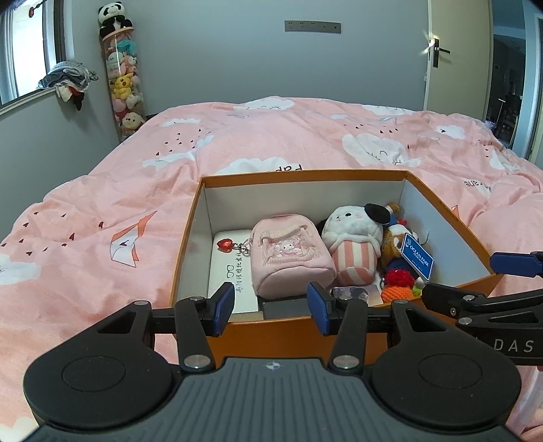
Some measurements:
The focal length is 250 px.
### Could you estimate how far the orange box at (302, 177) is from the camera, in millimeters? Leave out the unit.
306

